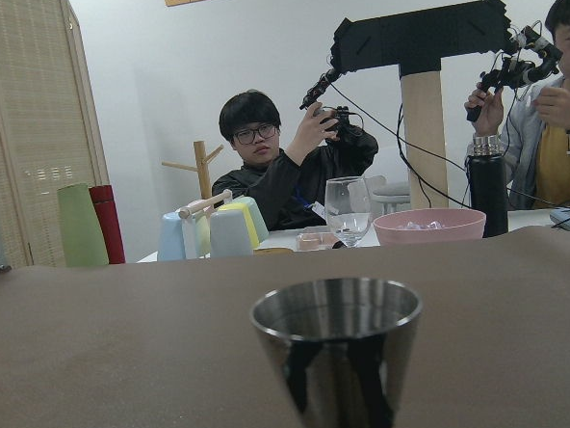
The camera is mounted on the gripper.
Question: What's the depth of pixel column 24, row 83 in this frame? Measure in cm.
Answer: 157.6cm from the camera.

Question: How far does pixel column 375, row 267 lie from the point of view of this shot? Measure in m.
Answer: Around 0.542m.

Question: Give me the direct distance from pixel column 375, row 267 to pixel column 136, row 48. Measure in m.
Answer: Approximately 2.487m.

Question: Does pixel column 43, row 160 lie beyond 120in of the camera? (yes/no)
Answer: No

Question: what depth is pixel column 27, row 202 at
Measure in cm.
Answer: The camera is 155.3cm from pixel column 27, row 202.

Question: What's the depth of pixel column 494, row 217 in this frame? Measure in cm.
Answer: The depth is 92.4cm.

